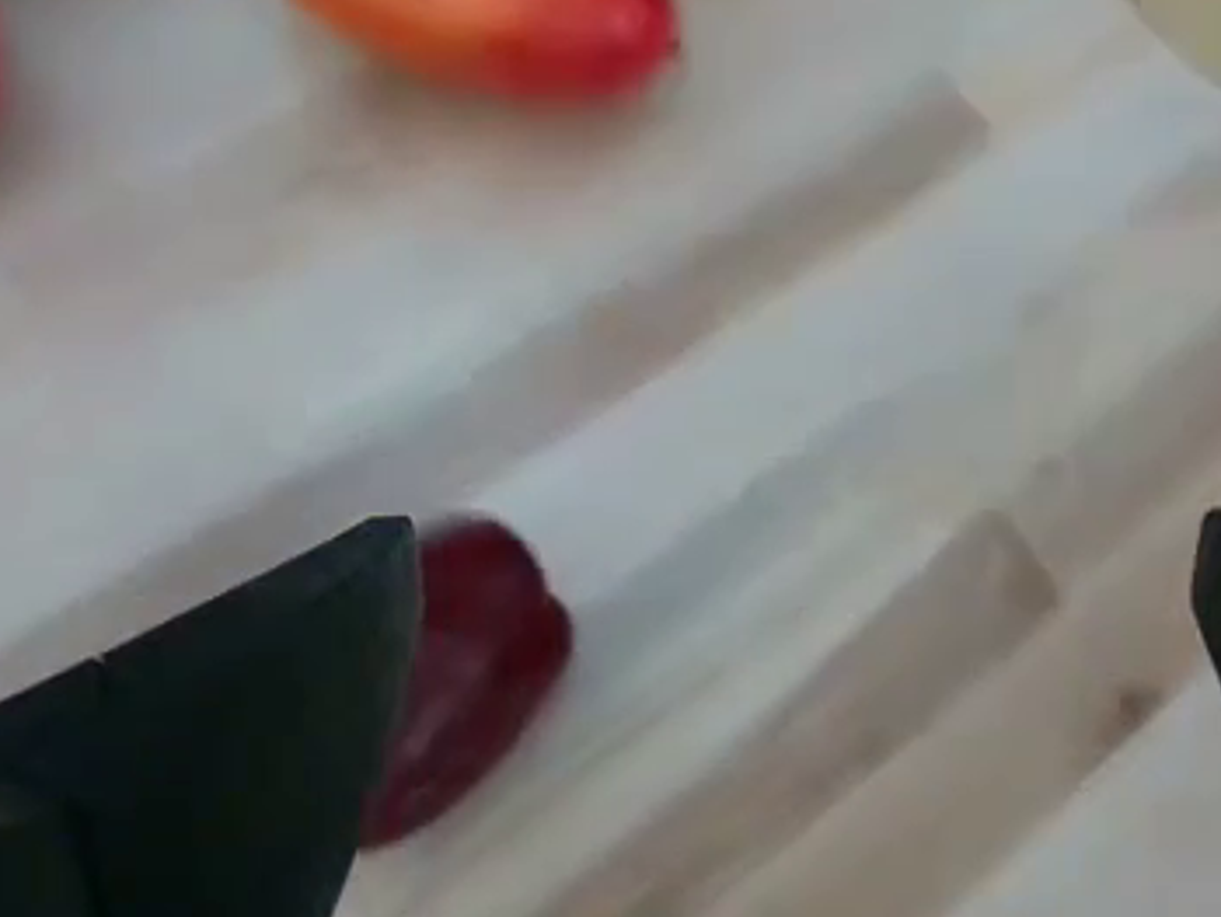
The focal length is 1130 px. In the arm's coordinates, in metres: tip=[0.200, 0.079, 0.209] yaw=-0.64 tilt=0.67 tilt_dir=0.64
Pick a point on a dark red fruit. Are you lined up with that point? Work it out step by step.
Dark red fruit: at (469, 653)
Going straight down, the gripper lands at: (578, 656)
Error right in the picture ≈ -0.028 m
Error up in the picture ≈ -0.001 m
Picture right, in the arm's axes = (cos(yaw), sin(yaw)) = (cos(-0.64), sin(-0.64)) = (0.802, -0.597)
Picture up, in the arm's axes = (-sin(yaw), cos(yaw)) = (0.597, 0.802)
Move = error right × picture right + error up × picture up = -0.028 × (0.802, -0.597) + (-0.001) × (0.597, 0.802) = (-0.023, 0.016) m
Goal = tip + move = (0.200, 0.079) + (-0.023, 0.016) = (0.177, 0.095) m
Length of the move = √((-0.023)² + 0.016²) = 0.028 m
Lined up (within 0.02 m)? 0.028 ≥ 0.02, so no
